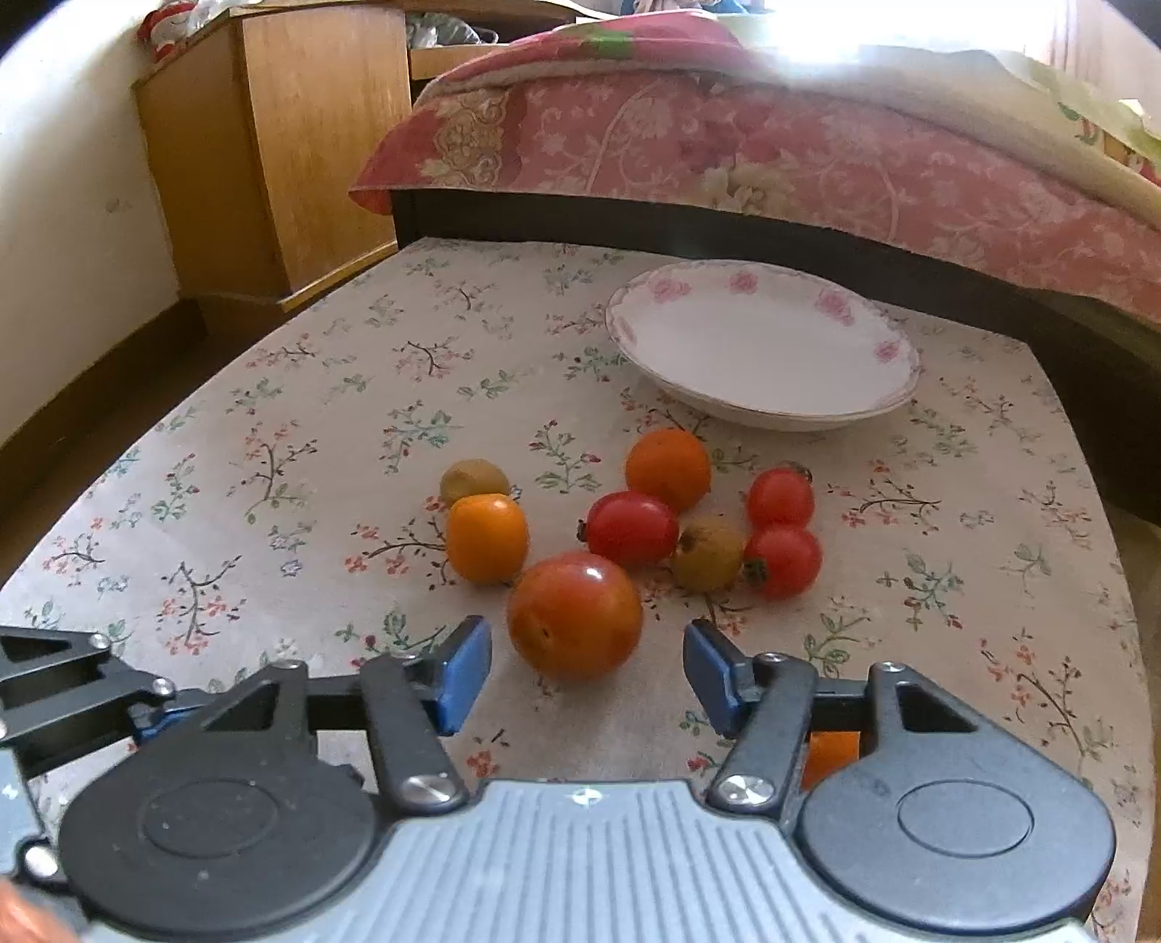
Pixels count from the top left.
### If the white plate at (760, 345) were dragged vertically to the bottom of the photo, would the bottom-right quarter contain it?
Yes

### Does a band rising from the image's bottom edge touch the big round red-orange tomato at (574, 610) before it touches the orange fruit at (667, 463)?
Yes

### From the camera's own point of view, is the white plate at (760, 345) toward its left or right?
Right

